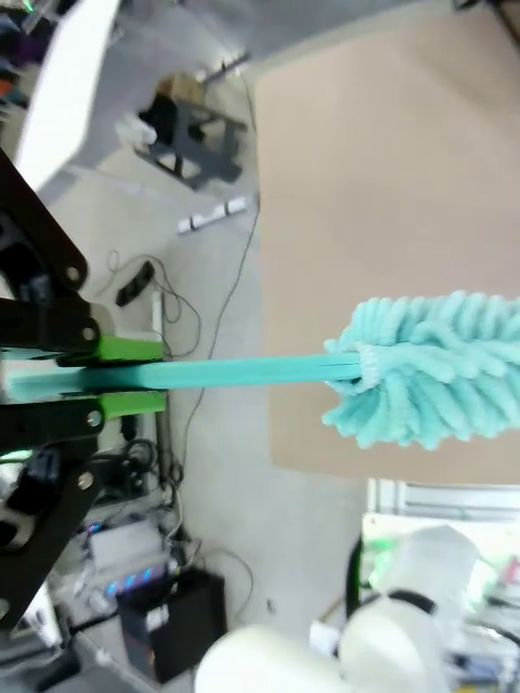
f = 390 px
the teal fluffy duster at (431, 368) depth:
12.3 cm.
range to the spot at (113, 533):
166.3 cm.
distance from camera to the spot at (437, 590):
35.0 cm.
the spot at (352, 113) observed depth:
43.6 cm.
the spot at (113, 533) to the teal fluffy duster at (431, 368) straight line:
190.7 cm.
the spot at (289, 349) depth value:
49.3 cm.
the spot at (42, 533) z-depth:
8.0 cm.
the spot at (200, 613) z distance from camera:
159.0 cm.
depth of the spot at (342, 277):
45.0 cm.
